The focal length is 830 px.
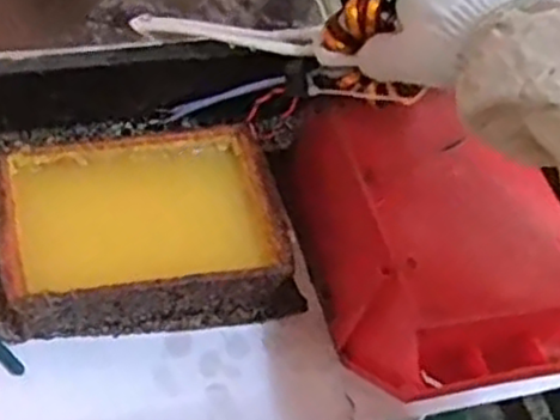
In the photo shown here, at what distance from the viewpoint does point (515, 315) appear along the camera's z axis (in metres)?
0.555

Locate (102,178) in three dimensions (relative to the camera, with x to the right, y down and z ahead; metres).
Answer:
(-0.130, -0.023, 0.604)

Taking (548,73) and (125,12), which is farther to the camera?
(125,12)

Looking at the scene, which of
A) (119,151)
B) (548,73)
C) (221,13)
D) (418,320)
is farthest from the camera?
(221,13)

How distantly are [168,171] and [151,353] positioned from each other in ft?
0.451

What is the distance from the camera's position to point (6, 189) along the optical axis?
0.573 metres

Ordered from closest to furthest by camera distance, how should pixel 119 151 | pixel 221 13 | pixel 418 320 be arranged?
pixel 418 320, pixel 119 151, pixel 221 13

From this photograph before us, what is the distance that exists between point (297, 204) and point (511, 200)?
0.539ft

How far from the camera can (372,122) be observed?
610mm

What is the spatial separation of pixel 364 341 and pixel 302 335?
55 millimetres

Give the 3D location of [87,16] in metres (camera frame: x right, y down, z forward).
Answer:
(-0.155, -0.157, 0.664)

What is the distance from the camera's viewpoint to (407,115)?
627mm

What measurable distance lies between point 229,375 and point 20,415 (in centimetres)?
15.0

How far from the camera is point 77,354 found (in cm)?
58.1

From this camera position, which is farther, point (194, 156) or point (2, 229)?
point (194, 156)

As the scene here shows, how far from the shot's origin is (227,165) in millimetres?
647

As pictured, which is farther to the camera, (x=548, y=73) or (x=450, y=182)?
(x=450, y=182)

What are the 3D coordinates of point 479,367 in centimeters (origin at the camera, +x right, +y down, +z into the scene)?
(12.6, 10.2, 56.1)

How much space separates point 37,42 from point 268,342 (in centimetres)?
29.2

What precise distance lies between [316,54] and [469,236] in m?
0.162

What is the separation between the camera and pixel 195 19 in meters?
0.675

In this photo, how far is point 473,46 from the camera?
0.480m

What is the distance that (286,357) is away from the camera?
0.619m
